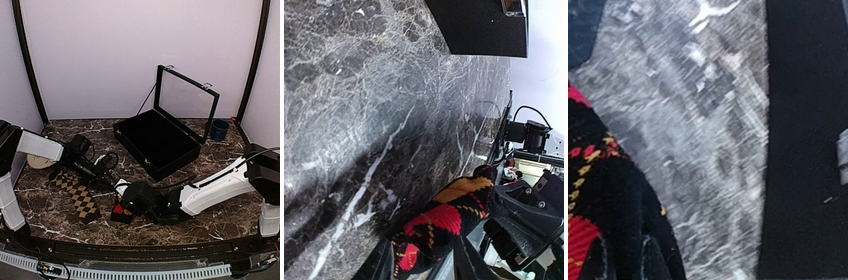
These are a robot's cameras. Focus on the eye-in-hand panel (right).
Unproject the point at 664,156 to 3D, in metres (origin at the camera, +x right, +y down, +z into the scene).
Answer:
(-0.023, 0.009, 0.191)

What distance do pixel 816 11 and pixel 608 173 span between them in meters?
0.214

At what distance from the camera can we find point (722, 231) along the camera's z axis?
20.5 cm

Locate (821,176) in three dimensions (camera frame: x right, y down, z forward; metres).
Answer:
(0.065, 0.021, 0.205)

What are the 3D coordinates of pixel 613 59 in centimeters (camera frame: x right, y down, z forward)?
(-4.9, -4.2, 18.5)

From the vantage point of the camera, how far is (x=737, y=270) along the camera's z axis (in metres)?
0.206

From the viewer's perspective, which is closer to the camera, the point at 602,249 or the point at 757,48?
the point at 602,249

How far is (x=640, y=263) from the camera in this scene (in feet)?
0.246

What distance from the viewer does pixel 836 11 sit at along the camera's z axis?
23.3 cm

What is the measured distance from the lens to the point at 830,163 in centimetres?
20.3

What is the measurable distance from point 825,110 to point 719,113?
0.216ft

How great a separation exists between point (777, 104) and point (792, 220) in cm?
8.3

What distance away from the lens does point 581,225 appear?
0.106 meters

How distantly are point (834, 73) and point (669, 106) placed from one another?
0.105 metres

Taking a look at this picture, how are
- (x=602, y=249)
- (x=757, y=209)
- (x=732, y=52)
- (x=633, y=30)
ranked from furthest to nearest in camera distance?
(x=732, y=52) > (x=757, y=209) > (x=633, y=30) > (x=602, y=249)

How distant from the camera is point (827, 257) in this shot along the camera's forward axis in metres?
0.181

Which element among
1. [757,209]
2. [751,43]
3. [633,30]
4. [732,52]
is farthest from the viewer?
[751,43]

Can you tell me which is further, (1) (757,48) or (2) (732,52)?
(1) (757,48)

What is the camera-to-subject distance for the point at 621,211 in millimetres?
86

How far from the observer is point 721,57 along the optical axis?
244mm

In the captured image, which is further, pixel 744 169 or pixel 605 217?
pixel 744 169

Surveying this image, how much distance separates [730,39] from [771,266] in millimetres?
154

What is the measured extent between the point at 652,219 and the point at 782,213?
0.139 meters
